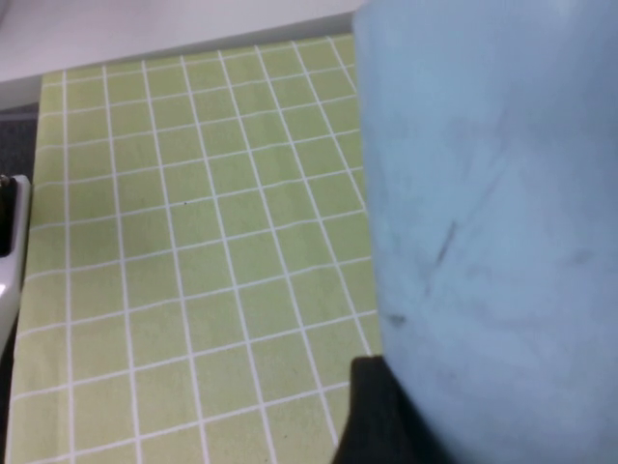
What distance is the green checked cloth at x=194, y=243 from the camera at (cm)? Around 51.2 centimeters.
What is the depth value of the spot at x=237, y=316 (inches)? Around 18.3 inches.
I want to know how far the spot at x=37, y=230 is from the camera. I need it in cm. Around 52.5 centimeters.
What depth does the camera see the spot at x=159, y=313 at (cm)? Around 46.8 centimeters.
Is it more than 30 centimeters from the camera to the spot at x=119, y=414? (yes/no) Yes.
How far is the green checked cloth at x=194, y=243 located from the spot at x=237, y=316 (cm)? Around 8.7 centimeters.
